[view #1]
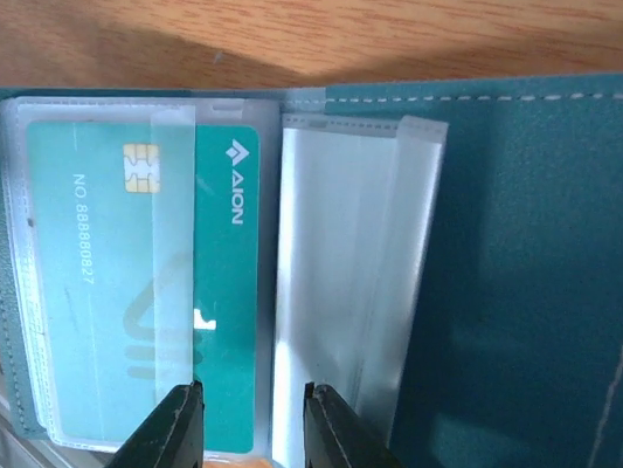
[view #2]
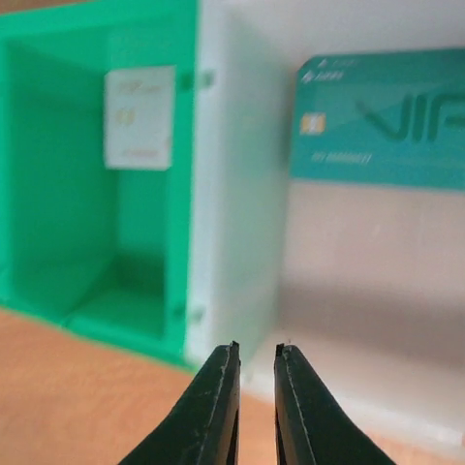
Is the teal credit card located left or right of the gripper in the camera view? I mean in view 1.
left
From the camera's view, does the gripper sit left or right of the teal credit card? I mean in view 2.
left
